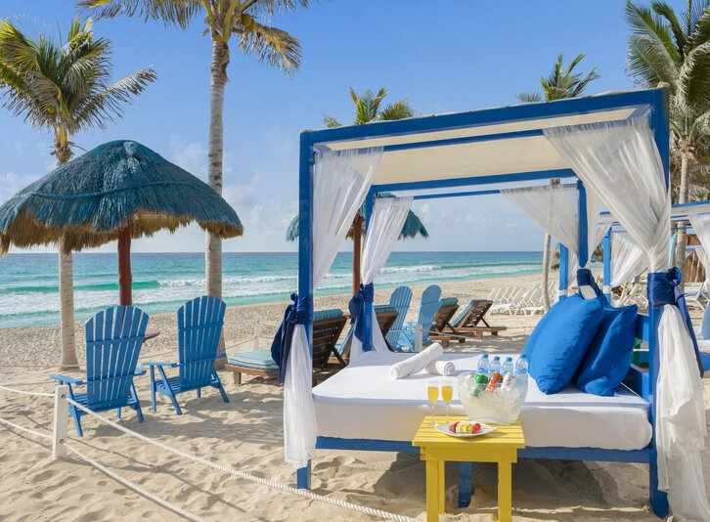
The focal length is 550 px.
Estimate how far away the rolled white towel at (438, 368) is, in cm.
383.8
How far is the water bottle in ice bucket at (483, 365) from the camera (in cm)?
335.5
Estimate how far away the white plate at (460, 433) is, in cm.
265.8
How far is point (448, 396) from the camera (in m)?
2.957
